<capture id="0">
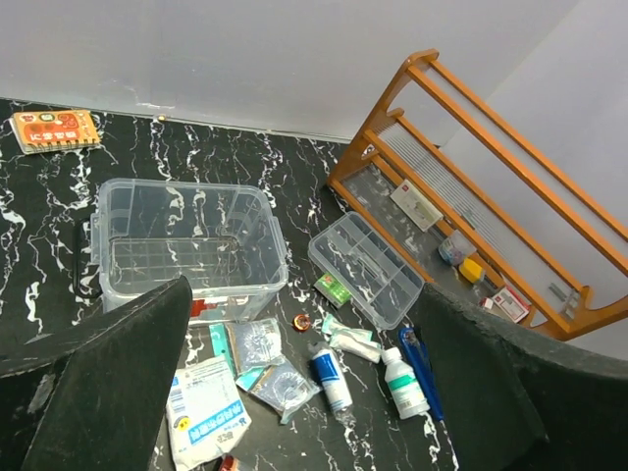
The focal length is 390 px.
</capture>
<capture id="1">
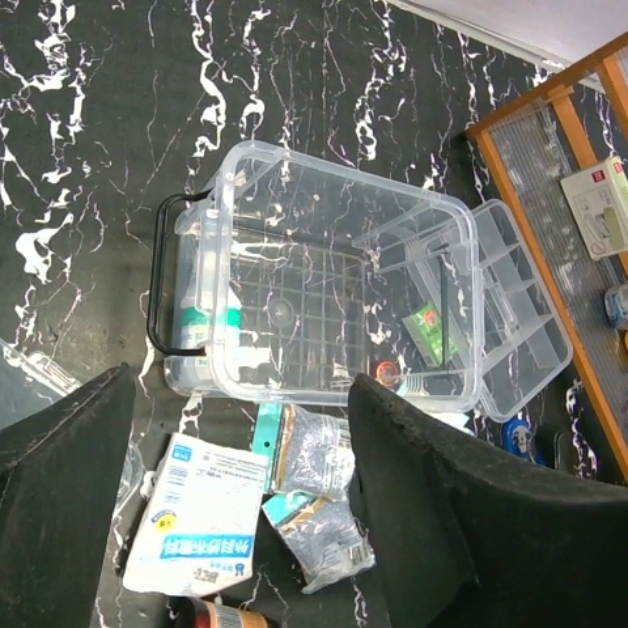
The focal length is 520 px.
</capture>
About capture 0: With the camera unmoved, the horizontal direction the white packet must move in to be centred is right.
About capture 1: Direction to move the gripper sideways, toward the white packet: left.
